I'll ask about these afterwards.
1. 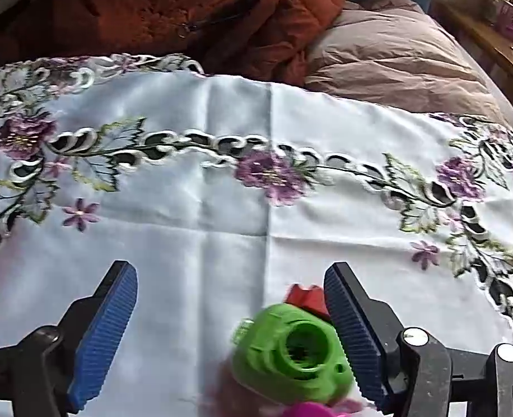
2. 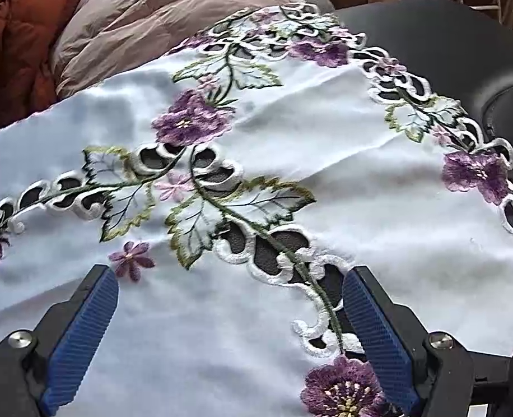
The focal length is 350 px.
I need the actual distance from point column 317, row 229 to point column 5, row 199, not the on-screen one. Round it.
25 cm
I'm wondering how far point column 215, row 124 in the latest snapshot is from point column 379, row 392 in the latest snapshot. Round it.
22 cm
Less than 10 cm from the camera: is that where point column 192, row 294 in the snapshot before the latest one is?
no
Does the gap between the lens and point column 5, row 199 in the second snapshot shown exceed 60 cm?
no
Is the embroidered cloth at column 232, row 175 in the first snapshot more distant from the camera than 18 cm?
yes
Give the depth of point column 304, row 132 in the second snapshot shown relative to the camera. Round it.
25 cm
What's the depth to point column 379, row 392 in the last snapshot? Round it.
15 cm
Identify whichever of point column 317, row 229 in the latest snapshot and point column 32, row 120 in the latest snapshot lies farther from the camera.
point column 32, row 120 in the latest snapshot
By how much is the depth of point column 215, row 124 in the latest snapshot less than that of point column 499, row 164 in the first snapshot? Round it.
10 cm
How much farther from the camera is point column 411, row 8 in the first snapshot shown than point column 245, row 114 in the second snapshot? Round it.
40 cm
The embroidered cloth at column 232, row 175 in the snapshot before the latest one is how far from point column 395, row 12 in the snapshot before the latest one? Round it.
62 cm
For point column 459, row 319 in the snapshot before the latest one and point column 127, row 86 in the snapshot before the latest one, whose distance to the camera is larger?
point column 127, row 86 in the snapshot before the latest one
